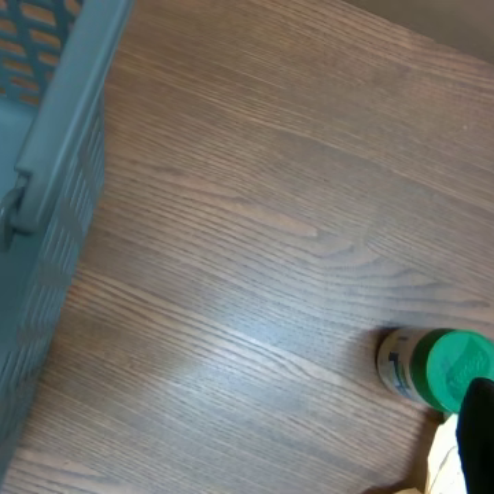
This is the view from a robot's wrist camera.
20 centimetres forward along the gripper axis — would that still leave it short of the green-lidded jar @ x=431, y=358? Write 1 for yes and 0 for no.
0
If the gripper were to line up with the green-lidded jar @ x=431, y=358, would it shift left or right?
right
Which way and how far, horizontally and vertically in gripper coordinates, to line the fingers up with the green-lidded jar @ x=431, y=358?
right 15.7 centimetres, down 12.1 centimetres
